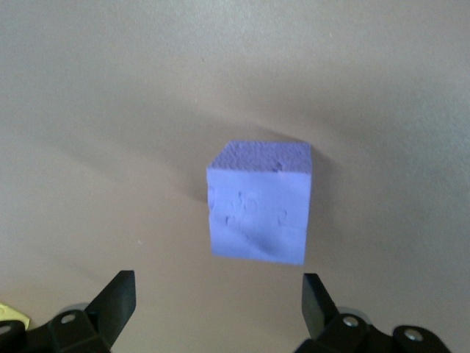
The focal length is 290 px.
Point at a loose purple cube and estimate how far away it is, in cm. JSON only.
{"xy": [260, 203], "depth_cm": 16.4}
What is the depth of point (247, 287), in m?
0.267
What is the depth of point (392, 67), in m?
0.176
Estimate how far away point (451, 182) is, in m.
0.195
